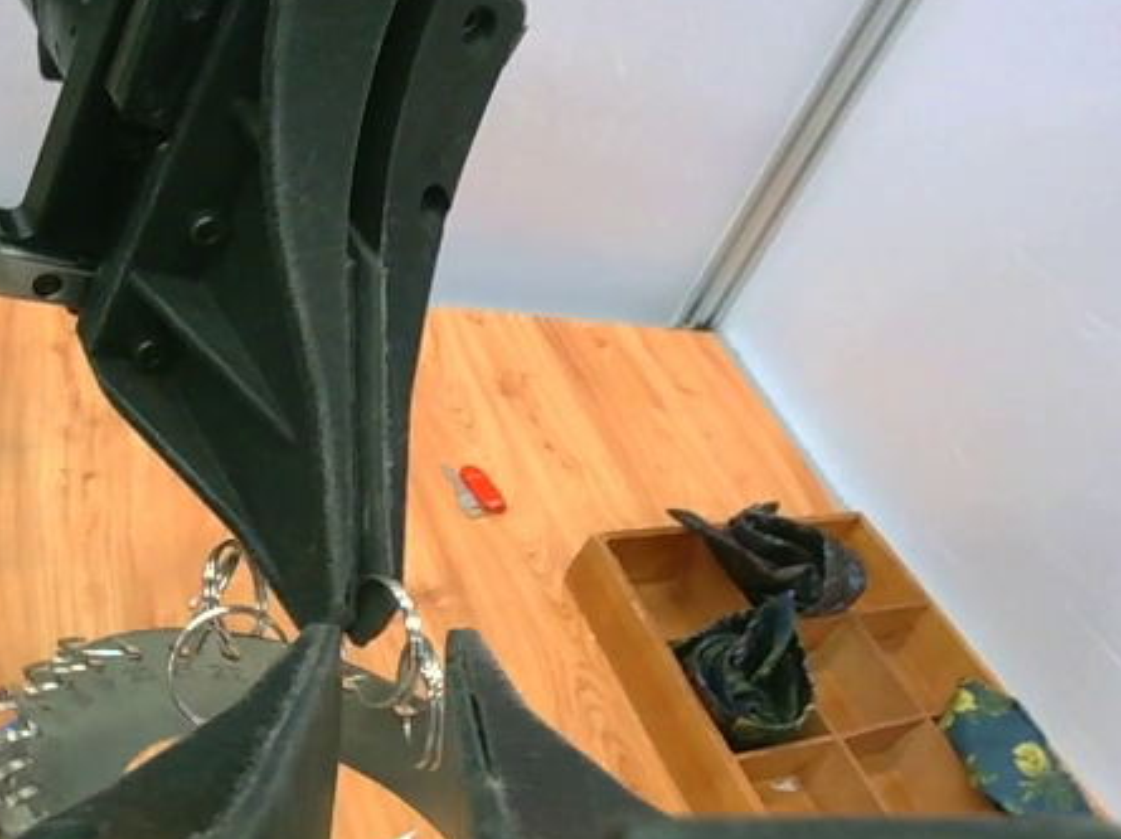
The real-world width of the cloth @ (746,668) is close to 0.069 meters.
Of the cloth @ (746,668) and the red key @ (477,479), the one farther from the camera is the red key.
